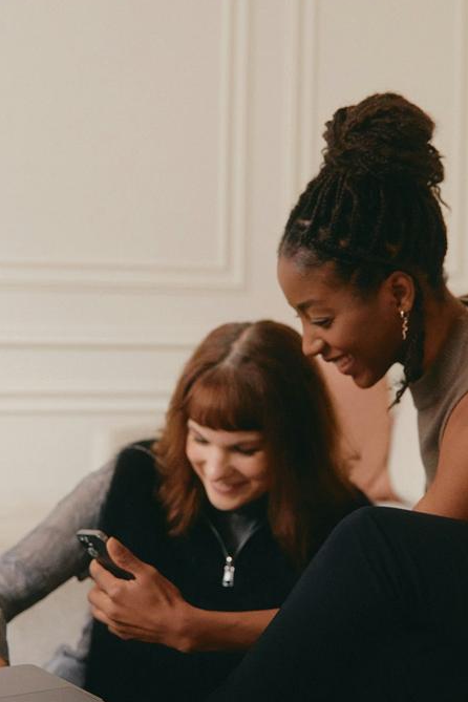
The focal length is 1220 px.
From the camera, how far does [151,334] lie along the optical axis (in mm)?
2892

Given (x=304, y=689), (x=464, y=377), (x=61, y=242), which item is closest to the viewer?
(x=304, y=689)

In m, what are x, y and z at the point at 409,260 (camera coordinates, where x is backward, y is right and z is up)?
(-1.53, 0.22, 0.11)

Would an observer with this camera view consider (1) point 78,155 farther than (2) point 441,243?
Yes

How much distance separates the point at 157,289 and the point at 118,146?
1.14 ft

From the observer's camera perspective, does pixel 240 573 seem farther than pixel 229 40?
No

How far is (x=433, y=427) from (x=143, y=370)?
1.43 metres

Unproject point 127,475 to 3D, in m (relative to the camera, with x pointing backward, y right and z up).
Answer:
(-1.78, -0.15, -0.18)

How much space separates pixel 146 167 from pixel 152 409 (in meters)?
0.57

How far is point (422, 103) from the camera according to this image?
10.2 ft

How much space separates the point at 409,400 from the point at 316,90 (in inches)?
35.0

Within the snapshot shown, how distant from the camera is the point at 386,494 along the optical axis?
2455 mm

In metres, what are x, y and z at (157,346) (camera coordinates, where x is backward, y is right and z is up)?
(-2.89, -0.18, 0.01)

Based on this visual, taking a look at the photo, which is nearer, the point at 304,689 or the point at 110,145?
the point at 304,689

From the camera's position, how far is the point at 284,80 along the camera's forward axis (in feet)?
9.79

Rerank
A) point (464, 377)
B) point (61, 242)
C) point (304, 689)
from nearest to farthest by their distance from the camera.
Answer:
1. point (304, 689)
2. point (464, 377)
3. point (61, 242)

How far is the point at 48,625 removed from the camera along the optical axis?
73.8 inches

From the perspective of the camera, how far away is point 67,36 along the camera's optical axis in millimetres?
2824

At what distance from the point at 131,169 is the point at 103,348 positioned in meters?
0.43

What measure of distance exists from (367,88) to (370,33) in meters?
0.14

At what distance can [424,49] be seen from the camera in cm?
308

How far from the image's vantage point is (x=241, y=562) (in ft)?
5.60

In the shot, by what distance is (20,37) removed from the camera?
2.79m
